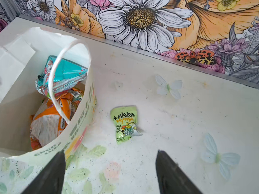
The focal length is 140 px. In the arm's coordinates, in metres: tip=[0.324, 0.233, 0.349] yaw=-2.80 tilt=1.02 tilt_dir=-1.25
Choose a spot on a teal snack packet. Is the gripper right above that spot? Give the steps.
Teal snack packet: at (66, 73)
Spot straight below the gripper: (106, 167)
Error right in the picture ≈ -0.083 m
Error up in the picture ≈ 0.153 m
Picture right, in the arm's axes = (cos(yaw), sin(yaw)) = (cos(-2.80), sin(-2.80)) = (-0.942, -0.335)
Picture up, in the arm's axes = (-sin(yaw), cos(yaw)) = (0.335, -0.942)
Move = error right × picture right + error up × picture up = -0.083 × (-0.942, -0.335) + 0.153 × (0.335, -0.942) = (0.129, -0.116) m
Target = tip + move = (0.324, 0.233) + (0.129, -0.116) = (0.453, 0.117) m
Length of the move = √(0.129² + (-0.116)²) = 0.173 m
Lined up (within 0.02 m)? 0.173 ≥ 0.02, so no
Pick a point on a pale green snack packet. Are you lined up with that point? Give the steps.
Pale green snack packet: at (125, 123)
Spot straight below the gripper: (106, 167)
Error right in the picture ≈ 0.058 m
Error up in the picture ≈ 0.109 m
Picture right, in the arm's axes = (cos(yaw), sin(yaw)) = (cos(-2.80), sin(-2.80)) = (-0.942, -0.335)
Picture up, in the arm's axes = (-sin(yaw), cos(yaw)) = (0.335, -0.942)
Move = error right × picture right + error up × picture up = 0.058 × (-0.942, -0.335) + 0.109 × (0.335, -0.942) = (-0.018, -0.122) m
Target = tip + move = (0.324, 0.233) + (-0.018, -0.122) = (0.306, 0.111) m
Length of the move = √((-0.018)² + (-0.122)²) = 0.123 m
Lined up (within 0.02 m)? 0.123 ≥ 0.02, so no
